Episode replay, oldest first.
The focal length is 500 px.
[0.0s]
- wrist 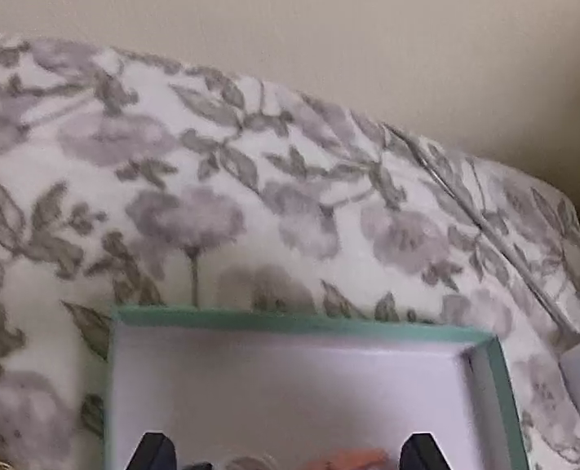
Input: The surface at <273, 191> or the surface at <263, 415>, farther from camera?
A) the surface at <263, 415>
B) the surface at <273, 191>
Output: B
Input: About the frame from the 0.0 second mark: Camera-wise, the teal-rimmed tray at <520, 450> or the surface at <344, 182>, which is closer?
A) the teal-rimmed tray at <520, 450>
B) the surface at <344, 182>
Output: A
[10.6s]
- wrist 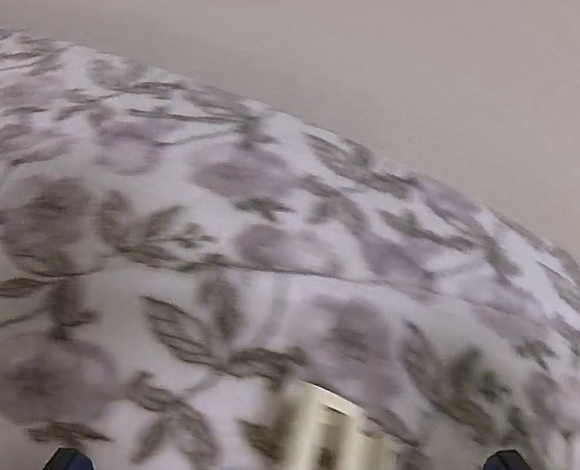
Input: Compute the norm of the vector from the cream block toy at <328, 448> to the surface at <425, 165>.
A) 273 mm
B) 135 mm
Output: A
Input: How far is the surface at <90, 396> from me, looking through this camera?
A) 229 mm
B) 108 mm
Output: A
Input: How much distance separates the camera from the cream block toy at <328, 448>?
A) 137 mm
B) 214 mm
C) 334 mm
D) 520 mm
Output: B
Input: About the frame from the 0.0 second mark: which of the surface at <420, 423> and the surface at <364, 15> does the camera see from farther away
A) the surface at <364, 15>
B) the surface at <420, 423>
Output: A
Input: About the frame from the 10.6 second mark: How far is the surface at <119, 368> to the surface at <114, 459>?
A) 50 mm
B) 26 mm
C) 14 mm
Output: A
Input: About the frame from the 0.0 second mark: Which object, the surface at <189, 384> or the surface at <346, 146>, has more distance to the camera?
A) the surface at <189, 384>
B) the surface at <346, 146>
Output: B
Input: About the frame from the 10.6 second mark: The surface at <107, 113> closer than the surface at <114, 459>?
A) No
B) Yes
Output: A
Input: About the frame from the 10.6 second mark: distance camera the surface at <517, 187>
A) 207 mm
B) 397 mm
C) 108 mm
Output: B
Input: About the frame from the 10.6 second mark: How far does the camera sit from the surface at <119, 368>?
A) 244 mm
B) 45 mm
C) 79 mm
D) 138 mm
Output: A
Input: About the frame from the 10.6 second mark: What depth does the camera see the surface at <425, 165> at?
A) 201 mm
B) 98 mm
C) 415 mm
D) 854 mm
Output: C
